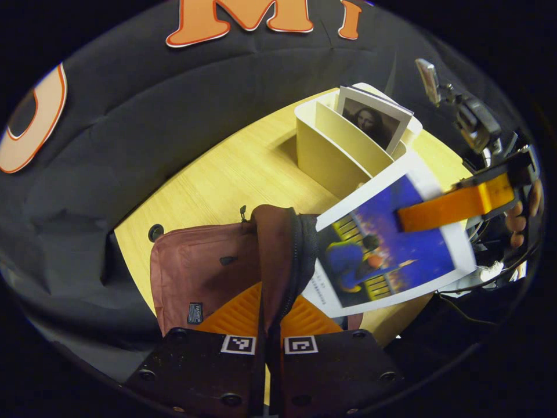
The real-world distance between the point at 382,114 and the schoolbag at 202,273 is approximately 501 millimetres.
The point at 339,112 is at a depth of 369 millimetres.
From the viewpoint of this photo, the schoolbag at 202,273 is 304 millimetres away.
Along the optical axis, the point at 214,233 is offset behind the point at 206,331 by 251 millimetres.
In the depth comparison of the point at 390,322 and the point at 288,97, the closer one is the point at 390,322.
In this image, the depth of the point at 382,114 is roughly 290 millimetres.
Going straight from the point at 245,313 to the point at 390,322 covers 420 millimetres.
